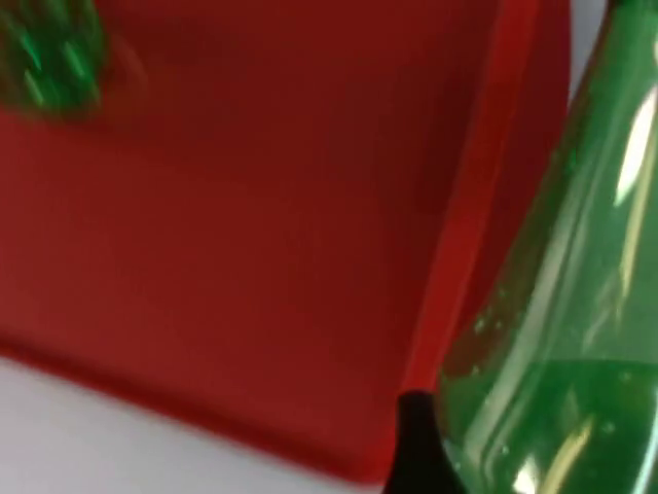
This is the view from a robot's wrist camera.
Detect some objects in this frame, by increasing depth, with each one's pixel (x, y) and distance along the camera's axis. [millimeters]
- green plastic object: [52, 53], 291 mm
- red tray: [277, 224], 297 mm

